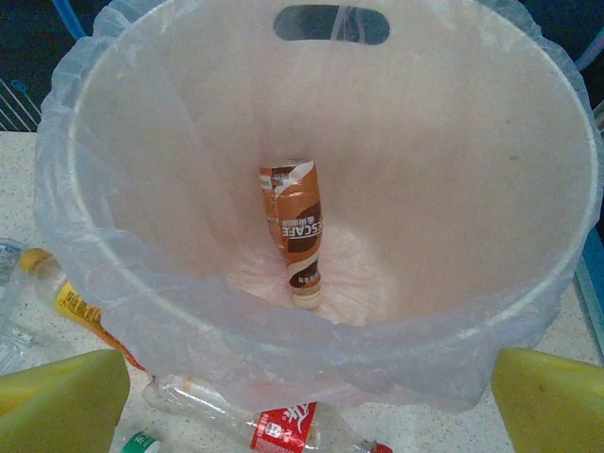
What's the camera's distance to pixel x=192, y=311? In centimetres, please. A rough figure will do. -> 14 centimetres
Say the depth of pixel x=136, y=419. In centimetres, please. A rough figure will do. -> 38 centimetres
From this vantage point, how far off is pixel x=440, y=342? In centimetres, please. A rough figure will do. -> 13 centimetres
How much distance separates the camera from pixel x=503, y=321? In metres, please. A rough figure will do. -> 0.14 metres
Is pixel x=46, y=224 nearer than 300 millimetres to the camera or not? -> yep
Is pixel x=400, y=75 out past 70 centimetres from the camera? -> nope
